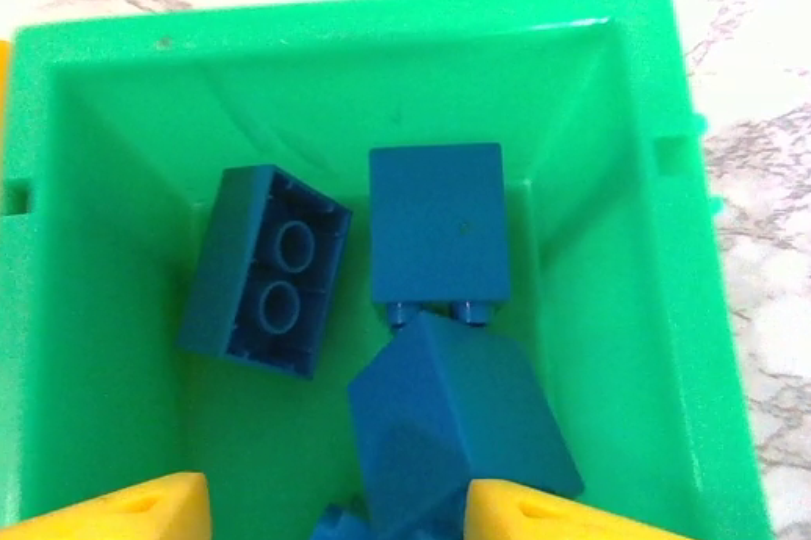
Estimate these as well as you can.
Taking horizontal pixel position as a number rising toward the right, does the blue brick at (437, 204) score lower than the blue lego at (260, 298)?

no

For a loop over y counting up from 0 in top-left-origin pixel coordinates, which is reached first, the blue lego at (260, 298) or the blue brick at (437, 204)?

the blue brick

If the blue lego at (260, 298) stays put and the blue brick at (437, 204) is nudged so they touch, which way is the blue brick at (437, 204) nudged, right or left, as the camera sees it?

left

